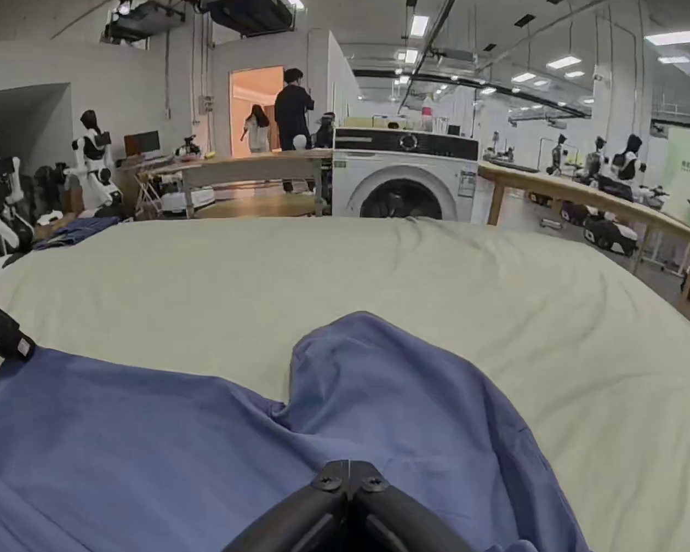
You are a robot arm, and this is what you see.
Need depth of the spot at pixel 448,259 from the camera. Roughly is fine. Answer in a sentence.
The distance between the lens and the spot at pixel 448,259 is 23 in.
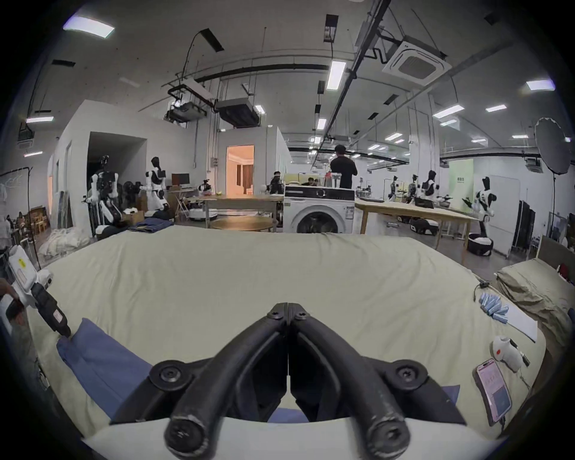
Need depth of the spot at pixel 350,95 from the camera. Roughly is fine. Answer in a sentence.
The distance between the lens and the spot at pixel 350,95 is 220 in.
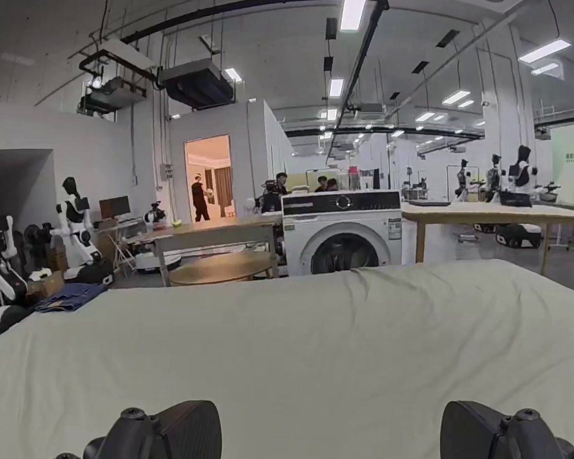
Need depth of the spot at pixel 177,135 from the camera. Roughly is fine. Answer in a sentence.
The distance between the lens and the spot at pixel 177,135 is 245 in.
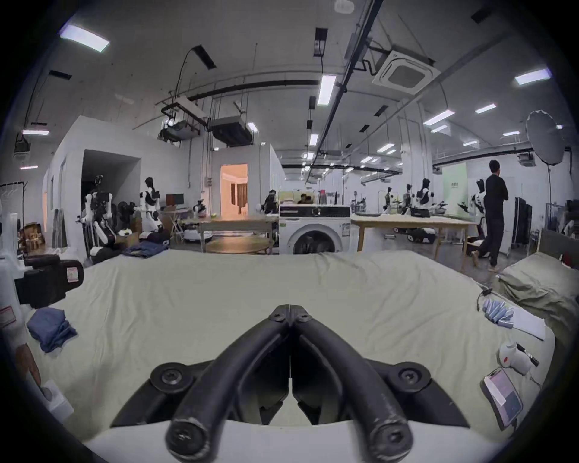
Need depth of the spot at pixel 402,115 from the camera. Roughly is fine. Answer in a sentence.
The distance between the lens and the spot at pixel 402,115 is 189 in.
